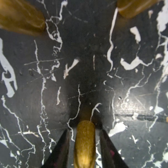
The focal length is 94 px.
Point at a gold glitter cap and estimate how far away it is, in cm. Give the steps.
Pixel: (85, 144)
Edges: (74, 143), (95, 144)
Size in pixels = sqrt((95 - 74)^2 + (144 - 143)^2) = 21 px
Physical size ≈ 1.8 cm
Distance = focal length * physical size / size in pixels = 94 * 1.8 / 21 = 8.1 cm
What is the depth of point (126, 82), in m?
0.08
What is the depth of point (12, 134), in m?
0.10
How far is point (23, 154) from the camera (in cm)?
11.4
